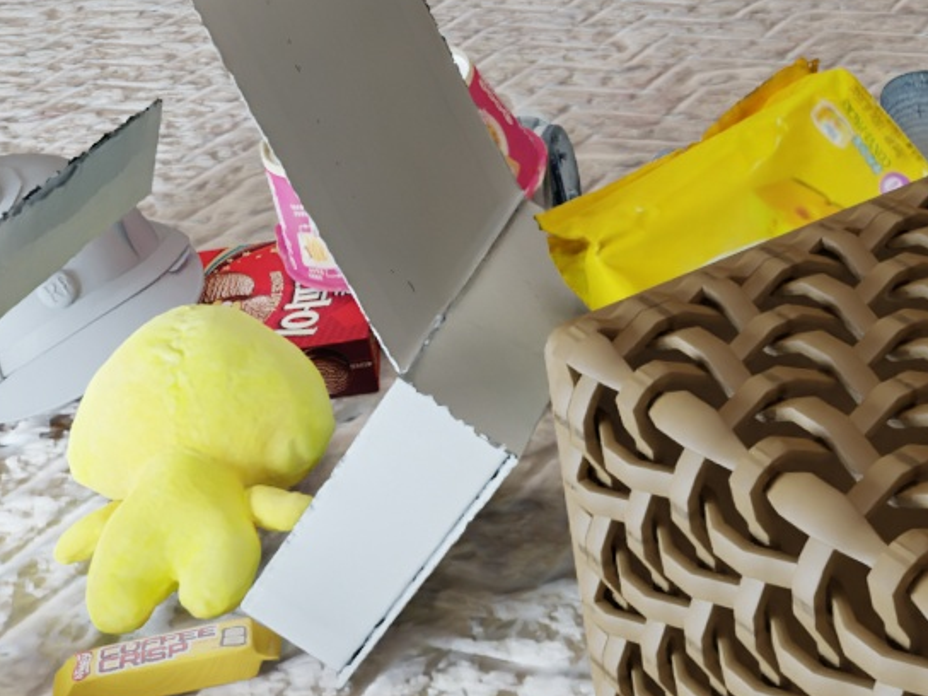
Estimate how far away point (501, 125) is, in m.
0.915
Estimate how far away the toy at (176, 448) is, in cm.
77.6
